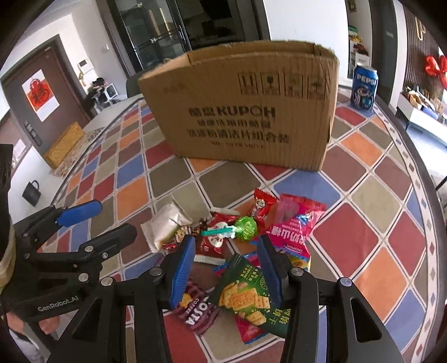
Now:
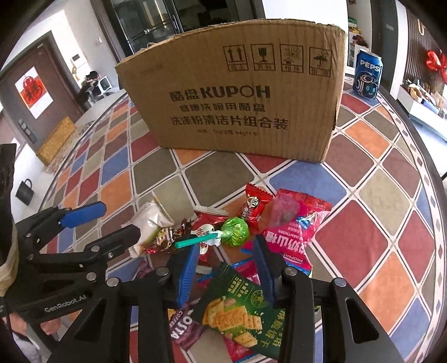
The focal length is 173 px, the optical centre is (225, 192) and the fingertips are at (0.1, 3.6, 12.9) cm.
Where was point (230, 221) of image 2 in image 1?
[241, 219]
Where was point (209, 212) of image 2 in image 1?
[222, 212]
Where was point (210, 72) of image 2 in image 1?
[226, 93]
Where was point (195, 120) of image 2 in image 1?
[210, 133]
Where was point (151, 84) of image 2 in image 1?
[172, 99]
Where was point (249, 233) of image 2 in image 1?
[257, 229]
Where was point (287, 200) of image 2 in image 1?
[289, 202]
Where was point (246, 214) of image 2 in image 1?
[255, 214]
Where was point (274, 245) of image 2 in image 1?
[279, 237]
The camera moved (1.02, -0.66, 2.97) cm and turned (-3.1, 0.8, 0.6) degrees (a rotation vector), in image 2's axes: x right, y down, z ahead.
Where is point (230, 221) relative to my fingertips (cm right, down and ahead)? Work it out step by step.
In image 1: (241, 219)
Lens distortion: small
Without the rotation = (241, 219) rotated by (3.1, -0.8, -0.6) degrees = (239, 209)
Shift in y = 209 − 221 = -12 px
Pixels from centre = 209 − 192 = 17 px
Depth = (focal length × move down − pixels from centre × move ahead) ÷ shift = (173 × (-0.66) − 17 × 2.97) ÷ (-12) = (-114.18 − 50.49) ÷ (-12) = -164.67 ÷ (-12) = 13.7 cm
Right of the camera = (x − centre x) × depth ÷ focal length = (230 − 225) × 13.7 ÷ 173 = 0.4 cm
Down from the camera = (y − centre y) × depth ÷ focal length = (221 − 192) × 13.7 ÷ 173 = 2.3 cm
Offset = (right, down, depth) − fingertips = (0.4, 2.3, 13.7) − (0.1, 3.6, 12.9) = (0.3, -1.3, 0.8) cm
Between the fingers? maybe
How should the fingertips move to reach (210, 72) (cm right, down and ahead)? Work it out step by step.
In image 1: (226, 93)
Lens distortion: too large to triangulate
Depth by eye ≈ 11.9 cm
Right of the camera ≈ -1.3 cm
Down from the camera ≈ -10.1 cm
Offset = (right, down, depth) − fingertips = (-1.3, -10.1, 11.9) − (0.1, 3.6, 12.9) = (-1.4, -13.7, -1.0) cm
Between the fingers? no
